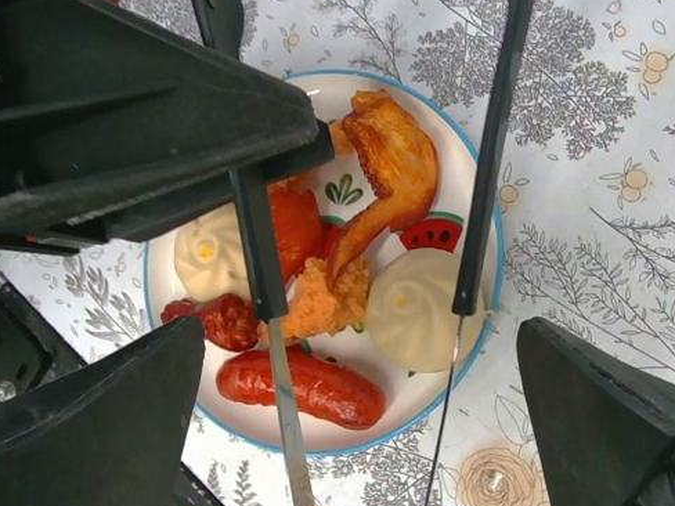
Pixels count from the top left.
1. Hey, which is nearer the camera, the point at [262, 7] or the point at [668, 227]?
the point at [668, 227]
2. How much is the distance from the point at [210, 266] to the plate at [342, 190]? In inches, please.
around 3.2 inches
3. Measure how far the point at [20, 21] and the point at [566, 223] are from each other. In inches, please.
around 9.5 inches
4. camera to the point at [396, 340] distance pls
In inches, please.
around 10.6 inches
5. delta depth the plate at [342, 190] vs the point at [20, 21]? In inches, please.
around 6.7 inches
